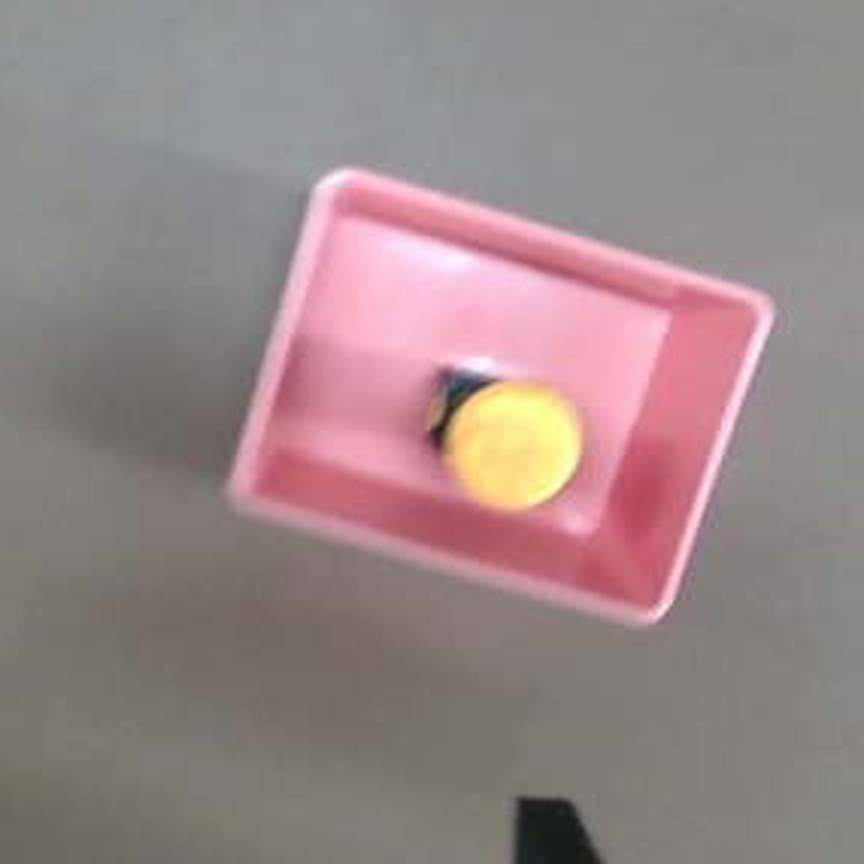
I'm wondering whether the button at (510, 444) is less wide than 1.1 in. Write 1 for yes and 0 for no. 0
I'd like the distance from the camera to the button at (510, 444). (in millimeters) 349 mm
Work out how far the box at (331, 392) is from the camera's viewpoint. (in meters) 0.435 m
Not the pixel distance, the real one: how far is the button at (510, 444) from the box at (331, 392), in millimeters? 100 mm
